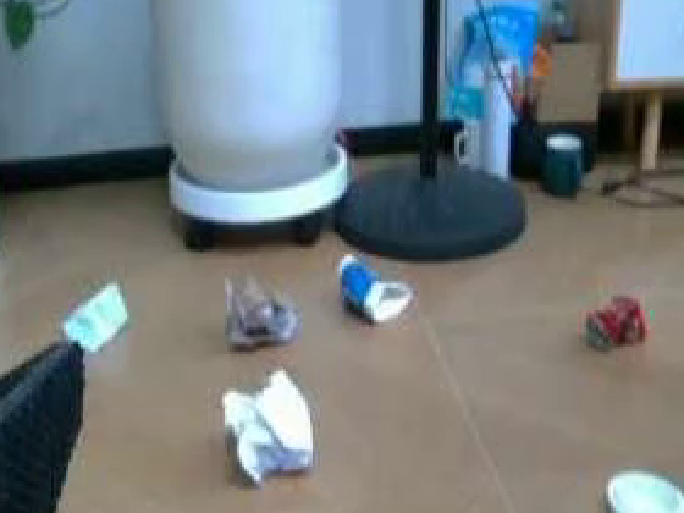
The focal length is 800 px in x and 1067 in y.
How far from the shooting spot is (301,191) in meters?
1.626

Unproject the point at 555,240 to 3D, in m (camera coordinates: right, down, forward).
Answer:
(0.444, -0.023, 1.647)

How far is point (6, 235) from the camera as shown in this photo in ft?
5.872

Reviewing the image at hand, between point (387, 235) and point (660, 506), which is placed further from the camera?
point (387, 235)

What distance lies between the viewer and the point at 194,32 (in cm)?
153.0

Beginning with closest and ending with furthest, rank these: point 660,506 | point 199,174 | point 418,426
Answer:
1. point 660,506
2. point 418,426
3. point 199,174

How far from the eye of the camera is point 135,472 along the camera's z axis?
1.057 m

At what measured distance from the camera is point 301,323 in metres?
1.392

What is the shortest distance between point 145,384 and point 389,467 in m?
0.431

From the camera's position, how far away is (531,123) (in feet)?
6.271

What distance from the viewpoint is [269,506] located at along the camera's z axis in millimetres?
990

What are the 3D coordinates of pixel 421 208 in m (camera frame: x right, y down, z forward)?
(0.167, -0.073, 1.668)

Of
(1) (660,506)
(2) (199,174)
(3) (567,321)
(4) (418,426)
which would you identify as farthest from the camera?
(2) (199,174)

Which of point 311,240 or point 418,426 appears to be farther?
point 311,240

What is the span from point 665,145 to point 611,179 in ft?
0.989

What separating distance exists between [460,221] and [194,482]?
78.5 centimetres

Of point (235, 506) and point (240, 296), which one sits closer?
point (235, 506)

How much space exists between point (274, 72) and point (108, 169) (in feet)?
2.346

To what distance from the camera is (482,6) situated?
2.101 metres

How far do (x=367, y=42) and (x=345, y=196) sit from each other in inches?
18.45

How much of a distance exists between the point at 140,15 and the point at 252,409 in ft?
3.955

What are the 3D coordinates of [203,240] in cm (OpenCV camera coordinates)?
(-29.2, -2.4, 167.9)

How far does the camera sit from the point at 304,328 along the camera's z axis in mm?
1381
